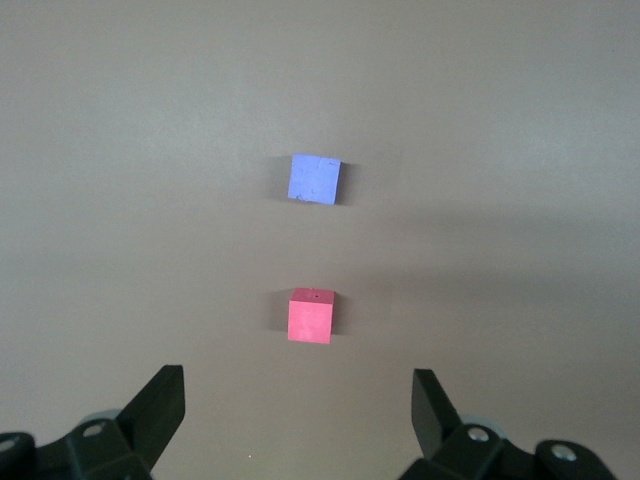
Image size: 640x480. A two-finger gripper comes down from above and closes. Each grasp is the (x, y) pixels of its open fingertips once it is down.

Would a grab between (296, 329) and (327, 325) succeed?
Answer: No

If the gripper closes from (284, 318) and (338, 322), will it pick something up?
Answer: Yes

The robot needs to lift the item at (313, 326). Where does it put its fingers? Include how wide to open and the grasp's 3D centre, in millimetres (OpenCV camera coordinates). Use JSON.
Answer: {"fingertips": [[285, 312], [339, 315]], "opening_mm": 80, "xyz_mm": [-16, 102, 568]}

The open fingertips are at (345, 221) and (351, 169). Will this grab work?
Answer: No

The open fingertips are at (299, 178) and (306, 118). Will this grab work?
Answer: No

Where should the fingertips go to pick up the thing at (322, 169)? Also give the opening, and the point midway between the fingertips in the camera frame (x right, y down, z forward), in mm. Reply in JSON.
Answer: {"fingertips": [[286, 174], [345, 183]], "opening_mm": 82, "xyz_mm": [-10, -89, 531]}

